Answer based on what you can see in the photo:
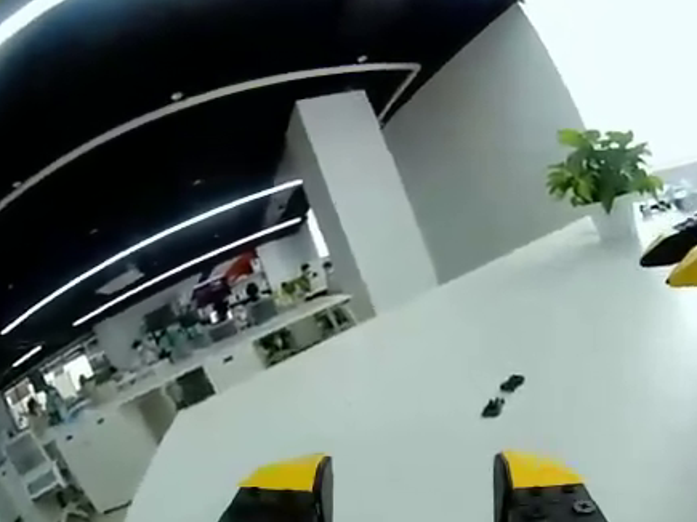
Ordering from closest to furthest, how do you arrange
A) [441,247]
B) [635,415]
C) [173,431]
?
[635,415]
[173,431]
[441,247]

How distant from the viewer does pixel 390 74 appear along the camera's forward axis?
9.817 feet

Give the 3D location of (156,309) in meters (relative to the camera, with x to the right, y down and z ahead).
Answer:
(-3.136, 0.679, 4.826)

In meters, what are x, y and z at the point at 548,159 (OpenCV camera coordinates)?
(1.453, -0.810, 2.147)

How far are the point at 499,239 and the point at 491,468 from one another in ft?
9.735

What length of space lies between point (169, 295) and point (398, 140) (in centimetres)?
413.2

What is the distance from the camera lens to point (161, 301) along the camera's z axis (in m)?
4.912

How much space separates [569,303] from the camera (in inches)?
19.84

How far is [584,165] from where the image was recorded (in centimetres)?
76.9

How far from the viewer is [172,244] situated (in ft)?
15.958

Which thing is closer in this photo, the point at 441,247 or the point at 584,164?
the point at 584,164

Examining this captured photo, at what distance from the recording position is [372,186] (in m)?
2.970

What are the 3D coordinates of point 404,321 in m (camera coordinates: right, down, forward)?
(0.153, 0.165, 0.914)

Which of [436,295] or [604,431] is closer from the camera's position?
[604,431]

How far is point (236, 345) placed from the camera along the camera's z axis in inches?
90.31

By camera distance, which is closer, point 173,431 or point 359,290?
point 173,431

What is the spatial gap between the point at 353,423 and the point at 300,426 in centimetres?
11.1

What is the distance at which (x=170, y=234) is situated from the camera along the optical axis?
179.60 inches

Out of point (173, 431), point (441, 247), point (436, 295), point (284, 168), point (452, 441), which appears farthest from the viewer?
point (284, 168)

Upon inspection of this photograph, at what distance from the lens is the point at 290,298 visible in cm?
538.4

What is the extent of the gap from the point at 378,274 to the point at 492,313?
228.2 centimetres

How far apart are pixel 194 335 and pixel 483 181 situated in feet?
11.992

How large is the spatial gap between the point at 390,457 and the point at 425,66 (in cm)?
341.0
